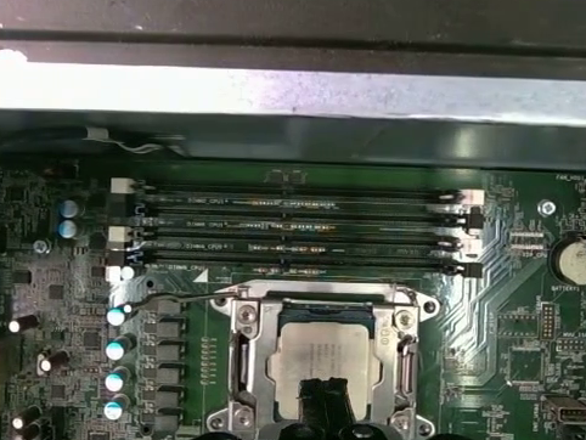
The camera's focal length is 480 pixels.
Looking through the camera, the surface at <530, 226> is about 22.0 cm away.
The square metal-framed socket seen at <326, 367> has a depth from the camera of 21.1 cm.
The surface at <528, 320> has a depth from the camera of 22.0 cm.
